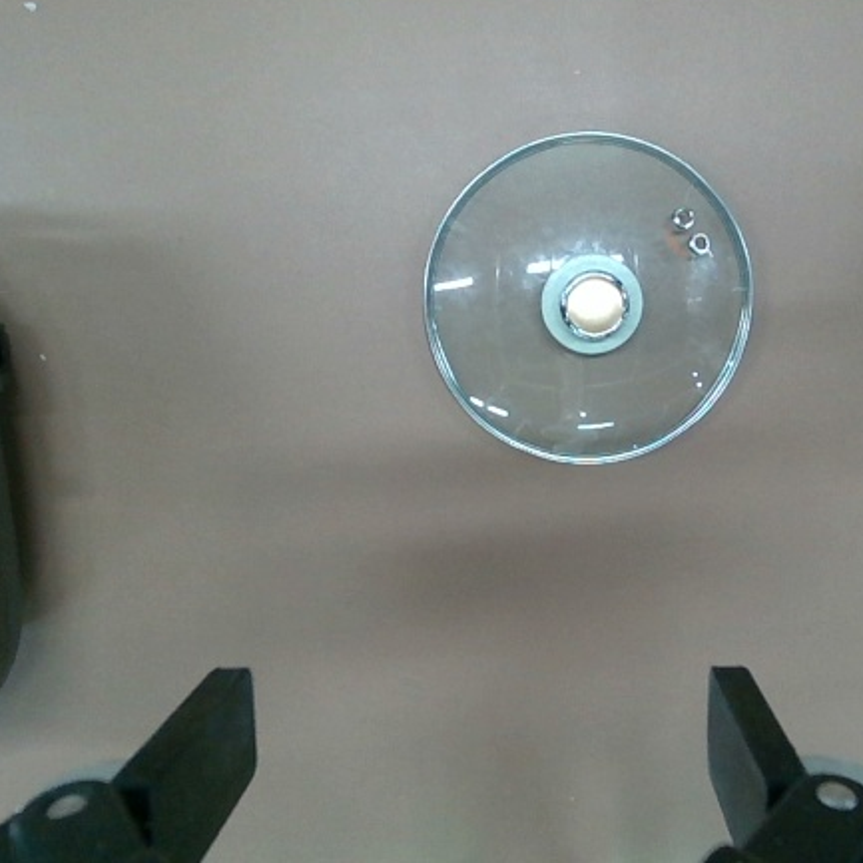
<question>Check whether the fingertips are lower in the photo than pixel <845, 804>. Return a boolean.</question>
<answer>False</answer>
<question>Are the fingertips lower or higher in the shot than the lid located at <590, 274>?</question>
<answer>Lower</answer>
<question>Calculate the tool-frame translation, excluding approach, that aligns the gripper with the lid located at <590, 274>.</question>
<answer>Right by 49 mm, up by 110 mm</answer>
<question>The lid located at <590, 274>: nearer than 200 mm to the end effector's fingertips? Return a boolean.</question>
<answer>False</answer>
